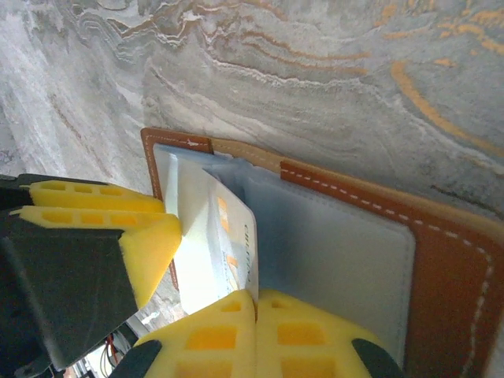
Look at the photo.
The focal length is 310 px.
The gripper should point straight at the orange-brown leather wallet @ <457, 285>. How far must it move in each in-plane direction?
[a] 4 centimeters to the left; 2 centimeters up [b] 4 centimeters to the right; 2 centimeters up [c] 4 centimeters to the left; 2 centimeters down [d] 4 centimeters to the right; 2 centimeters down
[b] 4 centimeters to the right; 2 centimeters up
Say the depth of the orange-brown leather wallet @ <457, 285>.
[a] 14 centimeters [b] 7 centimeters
[b] 7 centimeters
